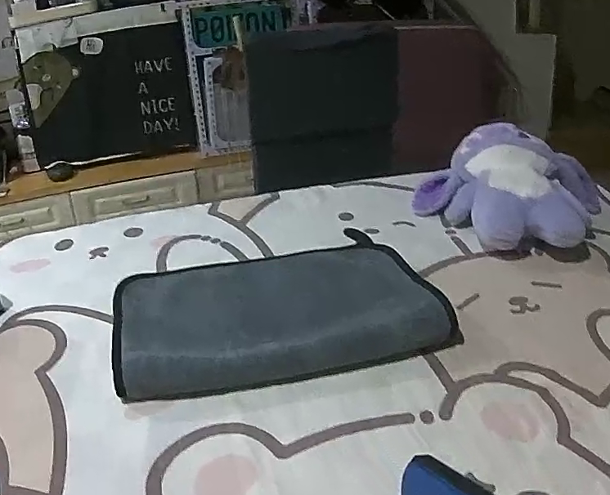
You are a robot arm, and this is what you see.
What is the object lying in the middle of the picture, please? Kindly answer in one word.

Towel

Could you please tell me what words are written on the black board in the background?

The board reads "HAVE A NICE DAY!"

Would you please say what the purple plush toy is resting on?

The cartoon-patterned cloth

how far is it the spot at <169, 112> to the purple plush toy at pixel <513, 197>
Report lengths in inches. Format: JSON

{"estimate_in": 69.1}

